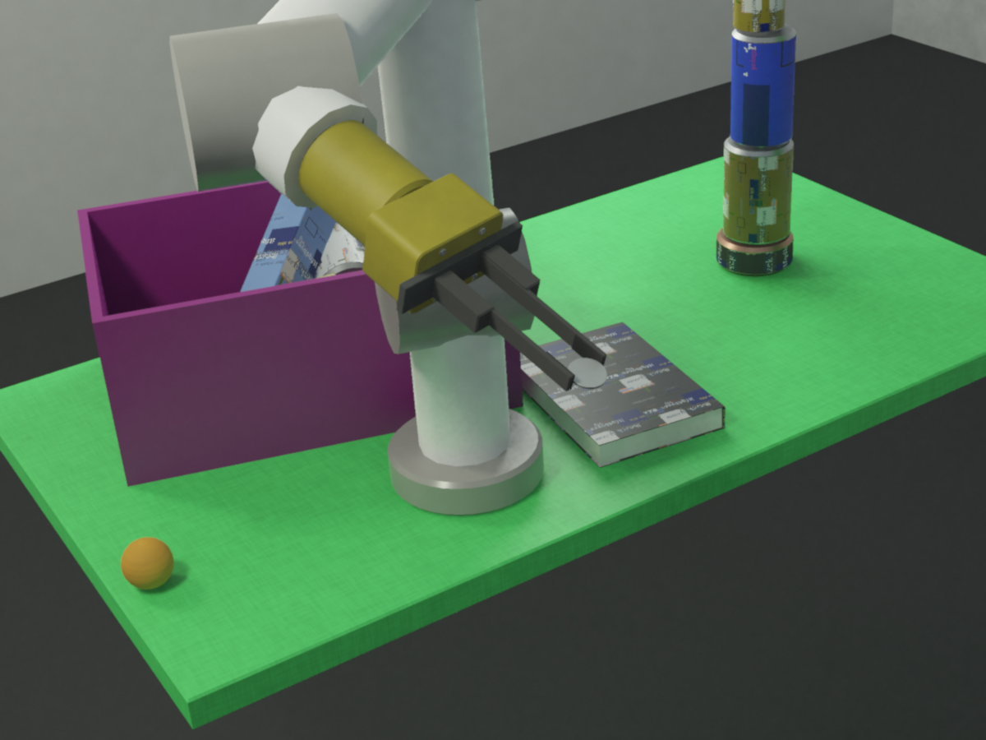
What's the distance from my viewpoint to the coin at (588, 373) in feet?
3.0

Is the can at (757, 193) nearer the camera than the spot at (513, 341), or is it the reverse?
spot at (513, 341)

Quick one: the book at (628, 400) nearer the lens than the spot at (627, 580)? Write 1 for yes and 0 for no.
1

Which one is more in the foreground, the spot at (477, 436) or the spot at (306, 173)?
spot at (306, 173)

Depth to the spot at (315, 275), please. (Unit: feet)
4.9

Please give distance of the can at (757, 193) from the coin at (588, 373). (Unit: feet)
2.6

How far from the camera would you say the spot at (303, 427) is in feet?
4.7

